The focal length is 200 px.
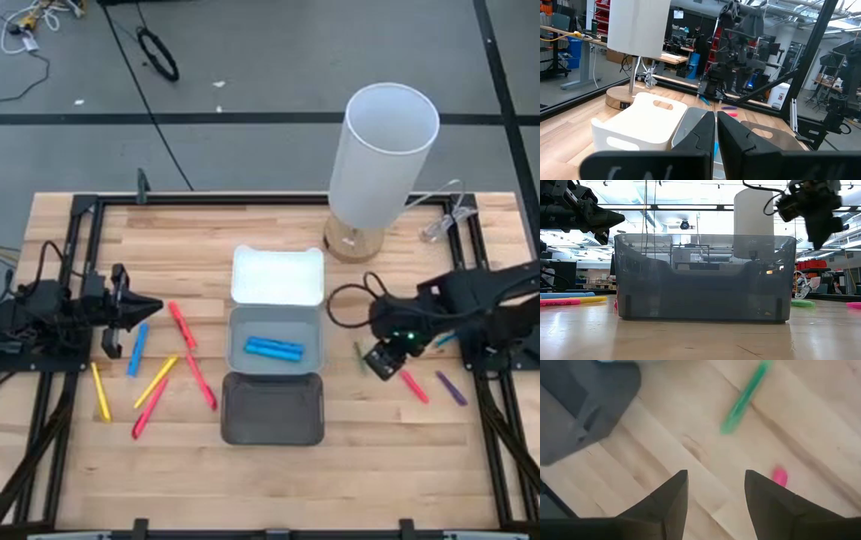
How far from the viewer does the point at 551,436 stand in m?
0.235

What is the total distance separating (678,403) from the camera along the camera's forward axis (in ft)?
0.746

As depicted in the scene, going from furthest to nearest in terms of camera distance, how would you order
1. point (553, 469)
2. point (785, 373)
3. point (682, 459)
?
point (553, 469) > point (682, 459) > point (785, 373)

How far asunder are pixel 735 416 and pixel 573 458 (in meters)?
0.255

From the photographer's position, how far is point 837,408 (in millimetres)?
184

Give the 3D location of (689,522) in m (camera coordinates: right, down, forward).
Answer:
(-0.016, 0.101, 0.273)

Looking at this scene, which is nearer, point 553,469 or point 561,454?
point 561,454

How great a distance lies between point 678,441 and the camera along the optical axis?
0.793ft

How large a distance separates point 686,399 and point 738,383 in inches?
2.39

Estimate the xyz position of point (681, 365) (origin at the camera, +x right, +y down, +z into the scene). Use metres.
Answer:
(-0.021, -0.094, 0.214)

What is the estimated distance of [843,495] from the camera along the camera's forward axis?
8.10 inches

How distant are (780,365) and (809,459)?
0.101 meters

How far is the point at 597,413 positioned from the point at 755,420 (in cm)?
16.4

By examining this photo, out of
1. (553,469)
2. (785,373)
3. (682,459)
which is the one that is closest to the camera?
(785,373)

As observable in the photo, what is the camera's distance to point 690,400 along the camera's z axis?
222 mm

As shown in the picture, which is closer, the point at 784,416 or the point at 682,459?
the point at 784,416

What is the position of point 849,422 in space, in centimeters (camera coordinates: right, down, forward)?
(14.3, -2.6, 18.5)

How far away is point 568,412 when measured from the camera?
0.899 ft

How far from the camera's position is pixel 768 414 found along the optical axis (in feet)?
0.667

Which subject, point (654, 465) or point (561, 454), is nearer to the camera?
point (561, 454)

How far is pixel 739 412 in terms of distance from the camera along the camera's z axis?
0.209 m

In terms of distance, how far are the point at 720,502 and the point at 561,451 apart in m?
0.186

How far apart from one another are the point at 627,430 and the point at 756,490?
21.3 centimetres
